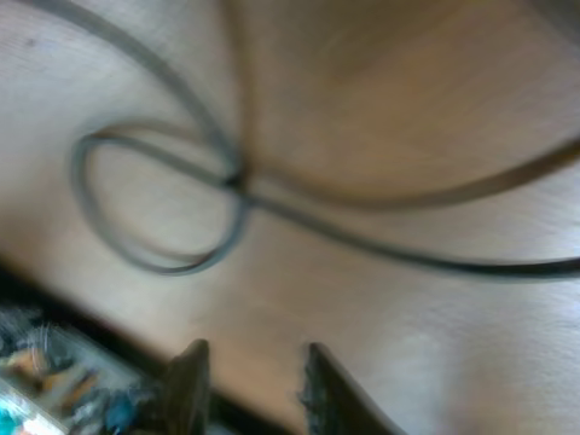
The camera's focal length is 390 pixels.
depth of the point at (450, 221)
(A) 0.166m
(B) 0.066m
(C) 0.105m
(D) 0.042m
C

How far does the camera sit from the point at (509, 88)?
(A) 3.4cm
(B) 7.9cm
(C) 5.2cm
B

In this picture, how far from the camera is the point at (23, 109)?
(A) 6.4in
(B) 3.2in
A

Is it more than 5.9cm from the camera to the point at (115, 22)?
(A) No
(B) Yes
B

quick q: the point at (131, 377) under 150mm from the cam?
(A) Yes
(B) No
B

